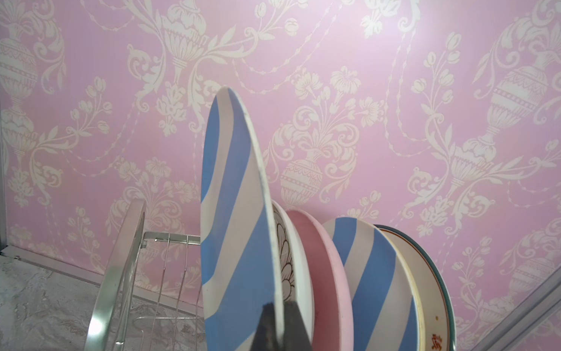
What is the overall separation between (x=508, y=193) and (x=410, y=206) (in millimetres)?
183

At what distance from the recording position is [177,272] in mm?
614

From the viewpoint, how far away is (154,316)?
1.865 feet

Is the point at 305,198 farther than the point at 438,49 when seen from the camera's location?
Yes

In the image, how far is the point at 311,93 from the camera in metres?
0.445

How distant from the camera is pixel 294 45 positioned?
41.8cm

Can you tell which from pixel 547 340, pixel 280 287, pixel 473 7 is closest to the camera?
pixel 280 287

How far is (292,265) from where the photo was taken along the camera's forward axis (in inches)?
7.63

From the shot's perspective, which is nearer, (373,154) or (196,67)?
(196,67)

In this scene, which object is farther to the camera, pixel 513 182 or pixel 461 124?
pixel 513 182

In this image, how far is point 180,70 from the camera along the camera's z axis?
1.437 feet

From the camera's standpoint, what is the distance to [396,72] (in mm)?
428

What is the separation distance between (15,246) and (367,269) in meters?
0.794

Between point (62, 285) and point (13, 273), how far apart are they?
0.095m

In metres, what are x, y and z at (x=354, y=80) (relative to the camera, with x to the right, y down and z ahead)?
(0.126, -0.152, 0.435)

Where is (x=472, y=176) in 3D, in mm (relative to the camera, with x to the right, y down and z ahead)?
(368, 1, 493)

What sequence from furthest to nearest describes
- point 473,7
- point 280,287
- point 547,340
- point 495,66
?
point 547,340, point 495,66, point 473,7, point 280,287

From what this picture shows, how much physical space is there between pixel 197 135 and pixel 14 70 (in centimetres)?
34.1

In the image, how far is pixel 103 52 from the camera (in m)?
0.431

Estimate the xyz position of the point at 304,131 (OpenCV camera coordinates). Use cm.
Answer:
(4.4, -7.7, 47.2)

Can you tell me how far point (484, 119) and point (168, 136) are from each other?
57.4cm

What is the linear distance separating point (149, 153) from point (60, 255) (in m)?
0.367

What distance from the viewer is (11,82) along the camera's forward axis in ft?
1.494
